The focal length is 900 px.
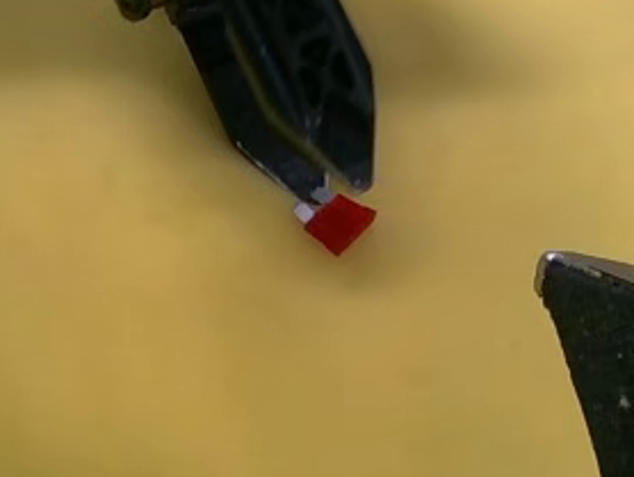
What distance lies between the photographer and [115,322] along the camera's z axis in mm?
216

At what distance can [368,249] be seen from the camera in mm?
250

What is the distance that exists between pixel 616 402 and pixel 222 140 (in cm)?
17.6

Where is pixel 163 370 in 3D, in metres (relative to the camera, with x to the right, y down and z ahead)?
(-0.037, 0.032, 0.212)

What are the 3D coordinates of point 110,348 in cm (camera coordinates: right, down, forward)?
(-5.0, 2.6, 21.2)

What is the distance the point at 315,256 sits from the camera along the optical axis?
24.4cm

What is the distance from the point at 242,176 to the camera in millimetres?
251

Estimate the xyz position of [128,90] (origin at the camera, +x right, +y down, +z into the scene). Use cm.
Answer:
(-5.5, -4.4, 25.7)

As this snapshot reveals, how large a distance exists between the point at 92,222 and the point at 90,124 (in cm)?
3.3

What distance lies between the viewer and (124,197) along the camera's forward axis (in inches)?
9.32

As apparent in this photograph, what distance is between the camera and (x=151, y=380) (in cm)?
21.0

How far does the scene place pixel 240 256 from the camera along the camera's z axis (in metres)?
0.237

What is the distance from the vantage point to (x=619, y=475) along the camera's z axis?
0.096 metres

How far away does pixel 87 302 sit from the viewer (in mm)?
216

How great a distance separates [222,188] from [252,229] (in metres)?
0.015

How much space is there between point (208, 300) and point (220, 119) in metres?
0.061

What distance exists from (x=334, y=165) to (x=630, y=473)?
13.9 centimetres
